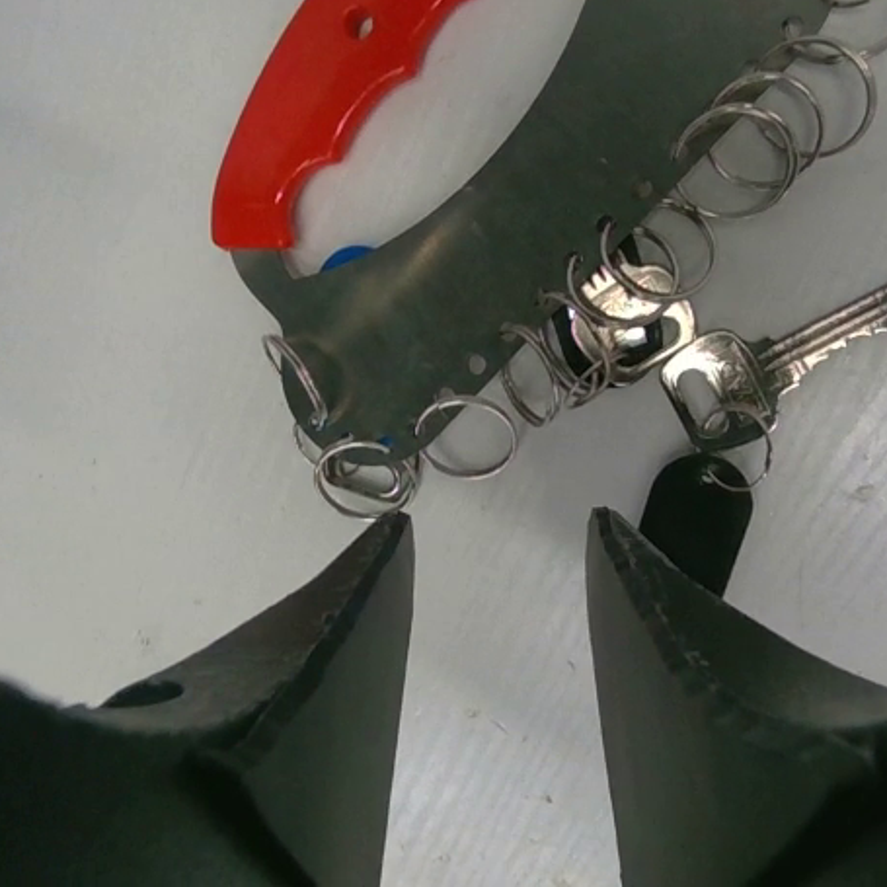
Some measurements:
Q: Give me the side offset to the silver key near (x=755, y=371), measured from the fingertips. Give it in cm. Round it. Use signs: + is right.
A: +5
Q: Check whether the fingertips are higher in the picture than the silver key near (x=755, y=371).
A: no
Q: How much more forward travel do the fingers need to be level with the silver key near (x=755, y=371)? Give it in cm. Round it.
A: 4
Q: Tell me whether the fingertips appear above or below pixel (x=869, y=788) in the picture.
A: above
